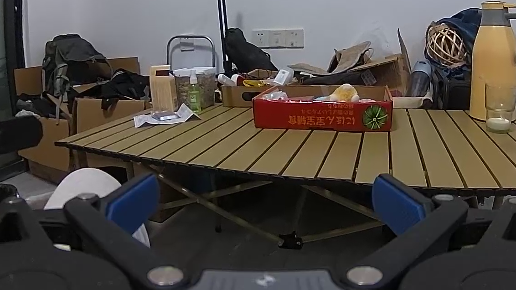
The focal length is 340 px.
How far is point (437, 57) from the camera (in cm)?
125.2
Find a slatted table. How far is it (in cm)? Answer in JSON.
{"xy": [338, 155], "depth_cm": 60.4}
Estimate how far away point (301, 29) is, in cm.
157.4
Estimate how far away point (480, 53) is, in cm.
73.9
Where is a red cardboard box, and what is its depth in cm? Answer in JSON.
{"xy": [323, 119], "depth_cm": 76.1}
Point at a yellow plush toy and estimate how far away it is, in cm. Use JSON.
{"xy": [343, 93], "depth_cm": 77.9}
